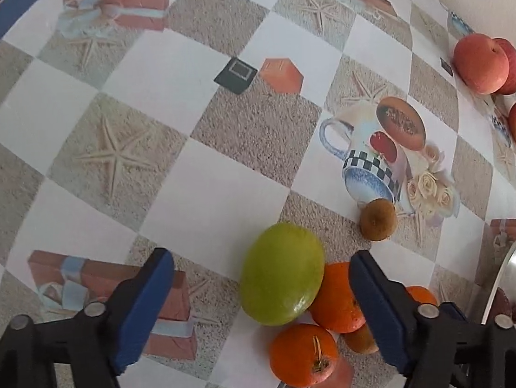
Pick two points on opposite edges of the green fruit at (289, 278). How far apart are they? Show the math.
Real span ≈ 3.8 cm
Opposite edges: (243, 262), (319, 289)
Span in the image = √((319 - 243)² + (289 - 262)²) = 81 px
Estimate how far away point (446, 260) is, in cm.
18.8
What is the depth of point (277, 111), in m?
0.178
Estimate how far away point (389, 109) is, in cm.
20.6
